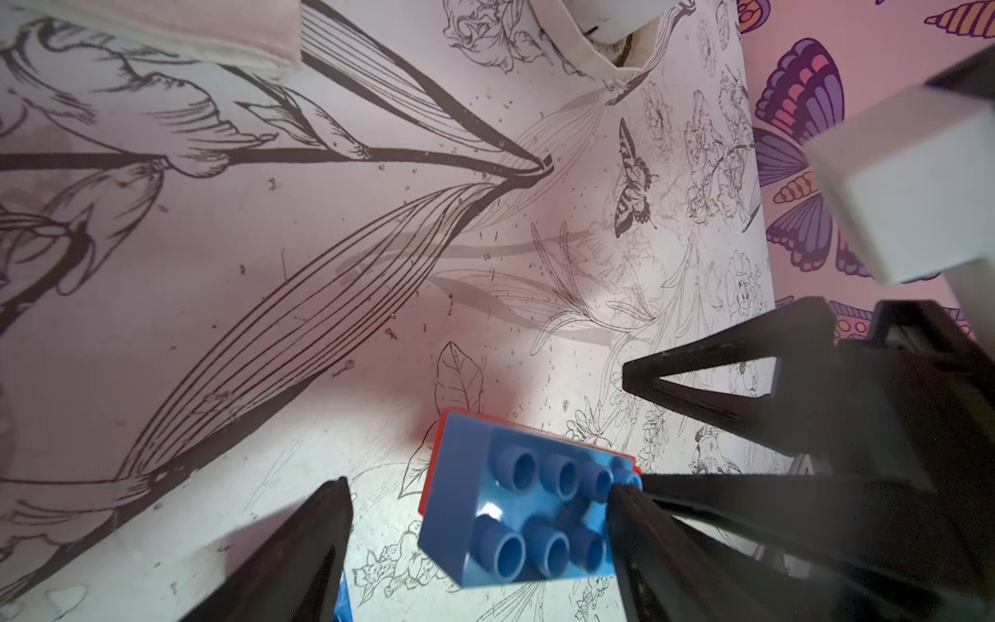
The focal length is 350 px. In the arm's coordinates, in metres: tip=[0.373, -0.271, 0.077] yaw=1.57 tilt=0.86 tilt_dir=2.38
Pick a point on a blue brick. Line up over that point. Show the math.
Blue brick: at (513, 514)
Spot straight below the gripper: (481, 502)
Gap right in the image ~ -0.003 m
Gap up in the image ~ 0.003 m
Image right, in the arm's axes = (cos(yaw), sin(yaw)) = (cos(1.57), sin(1.57)) = (0.001, 1.000)
Image up, in the arm's axes = (-sin(yaw), cos(yaw)) = (-1.000, 0.001)
Move = gap right * image right + gap up * image up = -0.003 * (0.001, 1.000) + 0.003 * (-1.000, 0.001) = (-0.003, -0.003) m
Target = tip + move = (0.373, -0.271) + (-0.003, -0.003) = (0.370, -0.274) m
Distance to move = sqrt((-0.003)**2 + (-0.003)**2) = 0.004 m
Already lined up (within 0.02 m)? 0.004 < 0.02, so yes
